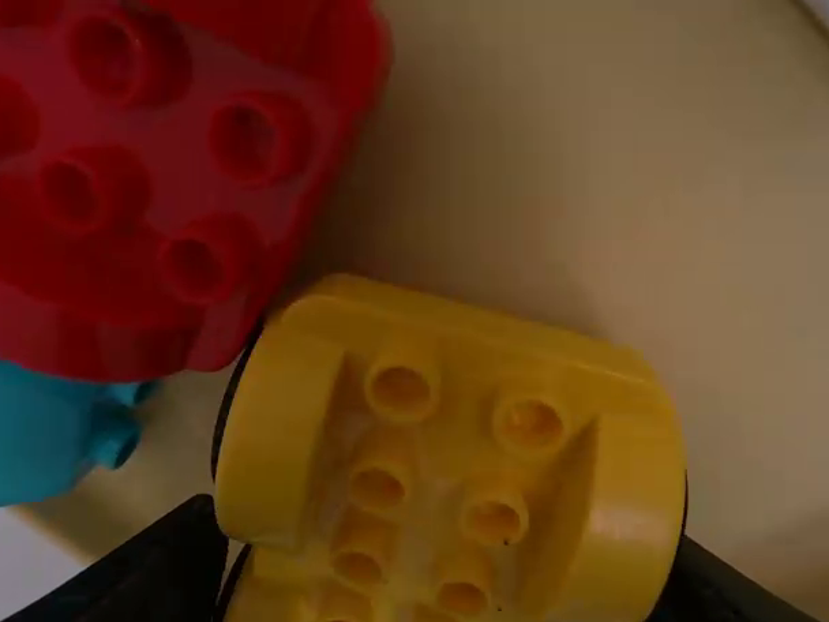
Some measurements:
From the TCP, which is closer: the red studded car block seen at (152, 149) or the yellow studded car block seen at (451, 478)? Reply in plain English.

That's the yellow studded car block.

